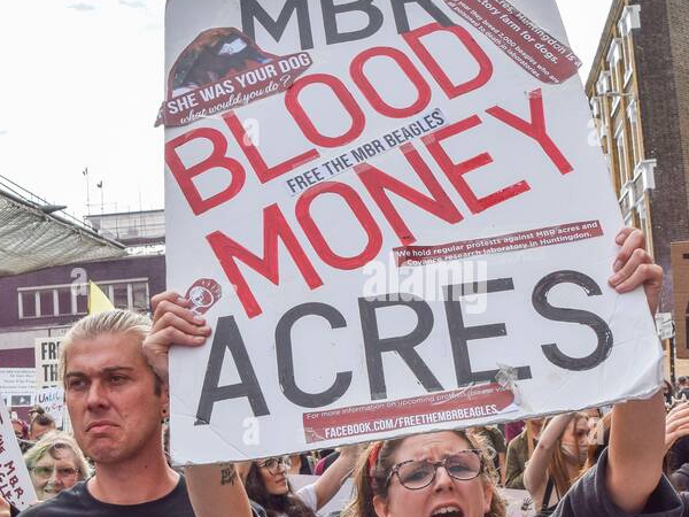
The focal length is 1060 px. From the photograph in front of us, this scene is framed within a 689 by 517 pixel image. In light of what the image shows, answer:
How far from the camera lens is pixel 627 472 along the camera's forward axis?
94.2 inches

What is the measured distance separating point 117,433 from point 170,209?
77 centimetres

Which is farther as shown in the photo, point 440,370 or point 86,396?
point 86,396

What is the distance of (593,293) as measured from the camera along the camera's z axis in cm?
232

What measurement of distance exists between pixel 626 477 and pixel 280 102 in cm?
124

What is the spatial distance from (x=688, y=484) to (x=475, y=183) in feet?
9.04

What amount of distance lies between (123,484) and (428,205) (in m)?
1.22

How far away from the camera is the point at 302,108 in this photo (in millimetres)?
2690

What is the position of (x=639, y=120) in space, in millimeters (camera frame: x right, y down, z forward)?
(10149, -4760, 36440)

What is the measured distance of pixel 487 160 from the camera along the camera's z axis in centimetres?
253

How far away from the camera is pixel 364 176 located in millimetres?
2586

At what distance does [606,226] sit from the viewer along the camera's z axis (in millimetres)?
2380

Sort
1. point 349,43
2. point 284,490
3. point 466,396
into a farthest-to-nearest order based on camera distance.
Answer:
1. point 284,490
2. point 349,43
3. point 466,396

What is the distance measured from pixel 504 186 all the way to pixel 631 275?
15.0 inches

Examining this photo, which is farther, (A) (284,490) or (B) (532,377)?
(A) (284,490)

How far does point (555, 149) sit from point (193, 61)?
0.94m

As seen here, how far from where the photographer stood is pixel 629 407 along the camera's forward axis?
2.38 m

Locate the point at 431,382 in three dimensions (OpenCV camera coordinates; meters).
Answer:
(0.19, 0.27, 2.32)

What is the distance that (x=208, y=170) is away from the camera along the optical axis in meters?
2.64

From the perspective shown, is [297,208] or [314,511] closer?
[297,208]

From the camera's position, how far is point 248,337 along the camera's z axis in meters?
2.46

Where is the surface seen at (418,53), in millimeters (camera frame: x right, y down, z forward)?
(186, -506, 2679)

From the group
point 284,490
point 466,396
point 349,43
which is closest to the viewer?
point 466,396
